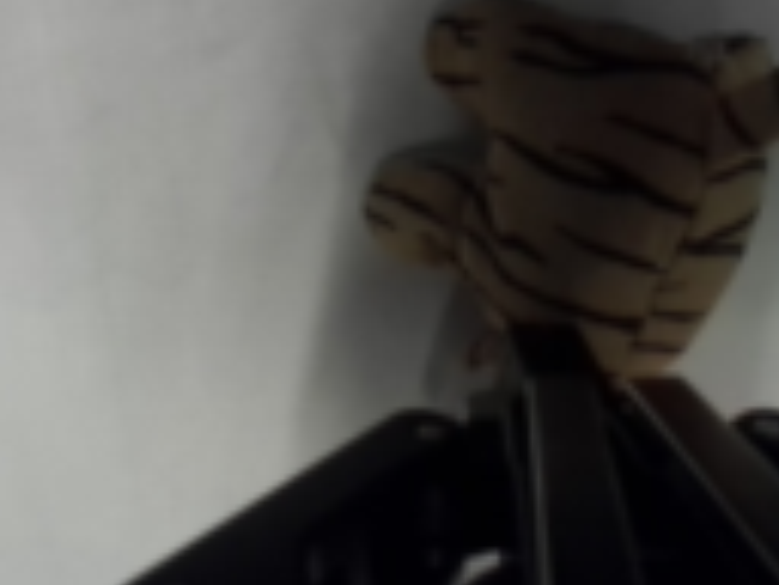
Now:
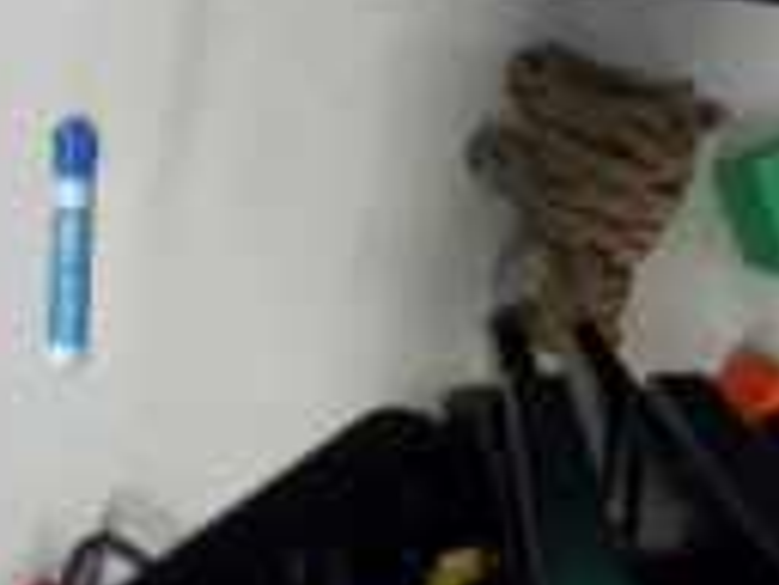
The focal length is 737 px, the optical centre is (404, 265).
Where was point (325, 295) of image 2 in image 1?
[195, 373]
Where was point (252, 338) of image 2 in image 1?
[75, 440]
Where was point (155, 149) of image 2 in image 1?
out of view
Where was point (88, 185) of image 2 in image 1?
out of view
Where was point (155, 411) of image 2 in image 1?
out of view
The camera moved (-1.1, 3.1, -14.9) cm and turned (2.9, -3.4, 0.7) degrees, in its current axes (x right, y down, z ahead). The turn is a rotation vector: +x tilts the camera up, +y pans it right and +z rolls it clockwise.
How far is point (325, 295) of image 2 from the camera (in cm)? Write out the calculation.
In image 1: (195, 373)
Lens distortion: small
Without the rotation = (195, 373) rotated by (-2.9, 3.4, -0.7) degrees = (241, 412)
Shift in y = 412 - 295 = 117 px
Pixels from centre = 412 - 265 = 147 px
Depth = (focal length * move down - pixels from centre * move ahead) / shift = (737 * 3.1 - 147 * (-14.9)) / 117 = (2284.7 - (-2190.3)) / 117 = 4475 / 117 = 38.2 cm
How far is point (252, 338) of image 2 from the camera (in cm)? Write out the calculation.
In image 1: (75, 440)
Lens distortion: small
Without the rotation = (75, 440) rotated by (-2.9, 3.4, -0.7) degrees = (125, 479)
Shift in y = 479 - 338 = 141 px
Pixels from centre = 479 - 265 = 214 px
Depth = (focal length * move down - pixels from centre * move ahead) / shift = (737 * 3.1 - 214 * (-14.9)) / 141 = (2284.7 - (-3188.6)) / 141 = 5473.3 / 141 = 38.8 cm
